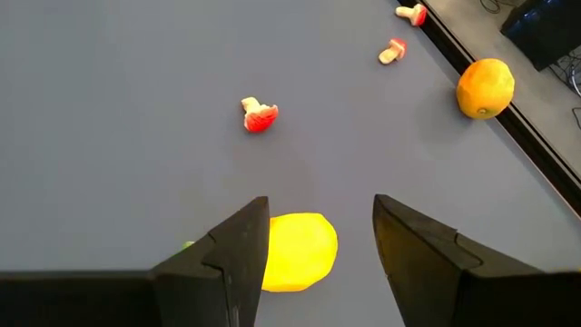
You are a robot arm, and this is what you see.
gripper move toward the yellow lemon @ (x=303, y=243) (meters) ... 0.002 left, then 0.056 down, then 0.059 forward
